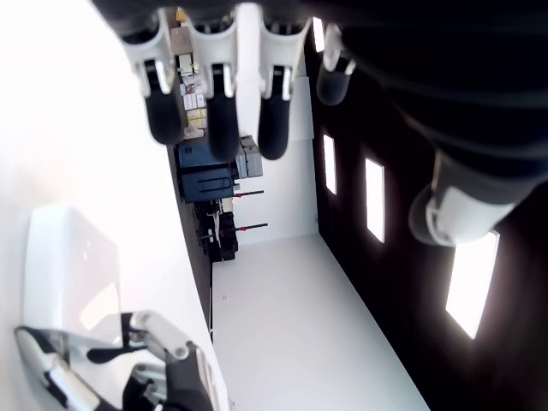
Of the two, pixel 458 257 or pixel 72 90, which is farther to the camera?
pixel 458 257

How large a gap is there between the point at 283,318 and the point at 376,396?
139.4 centimetres

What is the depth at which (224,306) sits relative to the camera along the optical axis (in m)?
4.051

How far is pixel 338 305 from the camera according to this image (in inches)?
159.03

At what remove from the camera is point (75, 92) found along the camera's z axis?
8.57 inches

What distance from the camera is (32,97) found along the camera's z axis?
0.156 metres

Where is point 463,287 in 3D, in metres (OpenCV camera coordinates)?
(1.399, 0.582, 2.257)

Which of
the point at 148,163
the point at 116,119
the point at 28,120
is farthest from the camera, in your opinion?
the point at 148,163

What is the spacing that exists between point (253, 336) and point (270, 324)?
0.869 ft

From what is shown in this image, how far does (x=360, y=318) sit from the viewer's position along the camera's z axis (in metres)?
3.810

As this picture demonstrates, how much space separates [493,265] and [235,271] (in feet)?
10.822

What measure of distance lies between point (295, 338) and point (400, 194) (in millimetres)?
1831

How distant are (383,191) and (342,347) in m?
1.680

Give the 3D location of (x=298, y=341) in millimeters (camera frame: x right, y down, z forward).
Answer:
(284, 1401, 3561)

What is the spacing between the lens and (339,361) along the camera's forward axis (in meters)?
3.281

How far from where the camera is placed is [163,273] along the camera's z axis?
44.0 cm

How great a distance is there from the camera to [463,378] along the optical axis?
2.563 meters

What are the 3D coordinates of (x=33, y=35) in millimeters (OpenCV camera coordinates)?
(-140, -101, 149)

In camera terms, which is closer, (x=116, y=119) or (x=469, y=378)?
(x=116, y=119)

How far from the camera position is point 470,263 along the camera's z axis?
7.205 feet

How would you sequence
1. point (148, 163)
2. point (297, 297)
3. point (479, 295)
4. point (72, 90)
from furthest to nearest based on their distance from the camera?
point (297, 297) → point (479, 295) → point (148, 163) → point (72, 90)

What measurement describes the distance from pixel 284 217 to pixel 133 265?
4904 millimetres

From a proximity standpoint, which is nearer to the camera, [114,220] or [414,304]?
[114,220]
